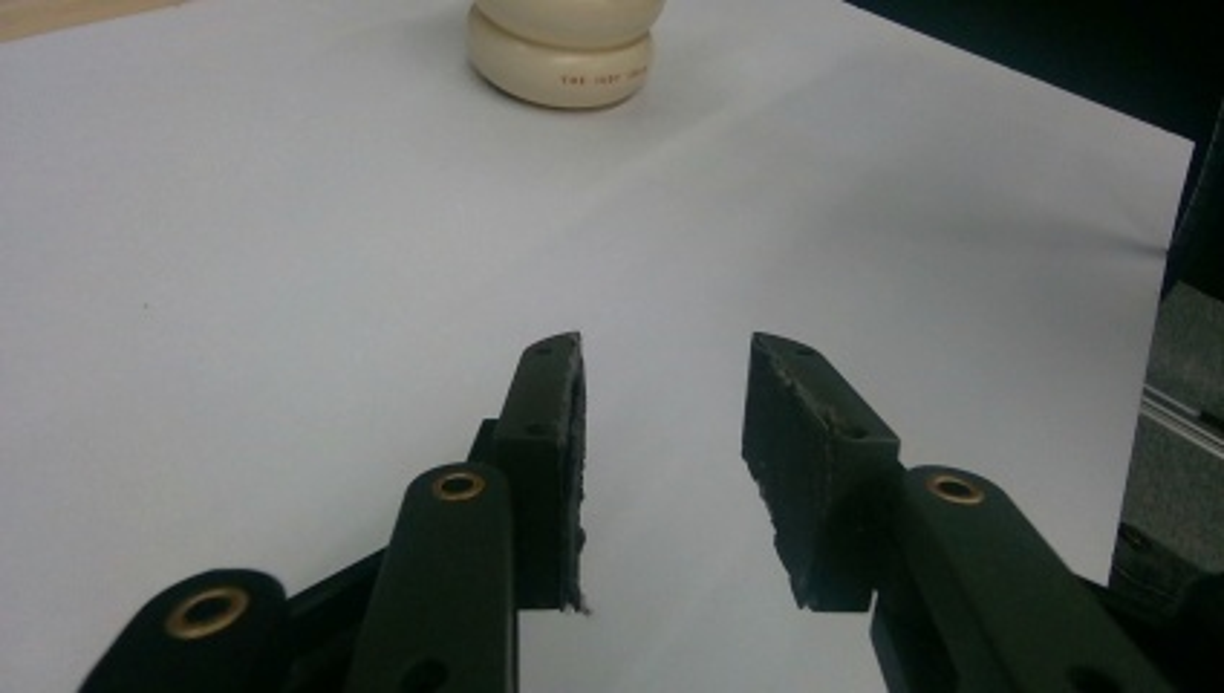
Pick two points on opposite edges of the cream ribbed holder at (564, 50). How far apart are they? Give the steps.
True size ≈ 9.5 cm
Edges: (469, 54), (650, 54)
Apparent size = 650 - 469 = 181 px
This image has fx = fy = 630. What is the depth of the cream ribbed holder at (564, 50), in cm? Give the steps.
Distance = focal length · true size / apparent size = 630 · 9.5 / 181 = 33.1 cm
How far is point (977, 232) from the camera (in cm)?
31.9
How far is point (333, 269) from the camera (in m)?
0.239
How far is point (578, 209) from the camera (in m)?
0.283
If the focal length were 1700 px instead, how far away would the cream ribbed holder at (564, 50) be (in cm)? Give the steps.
Distance = focal length · true size / apparent size = 1700 · 9.5 / 181 = 89.2 cm
